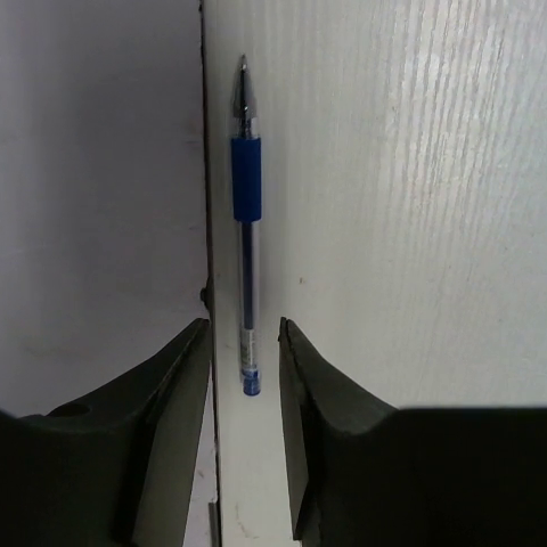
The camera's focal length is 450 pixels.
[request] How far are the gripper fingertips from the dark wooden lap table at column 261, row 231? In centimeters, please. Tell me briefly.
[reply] The camera can't see the dark wooden lap table from here.
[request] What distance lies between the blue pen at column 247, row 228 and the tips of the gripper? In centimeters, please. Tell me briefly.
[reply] Distance is 4.2 cm.
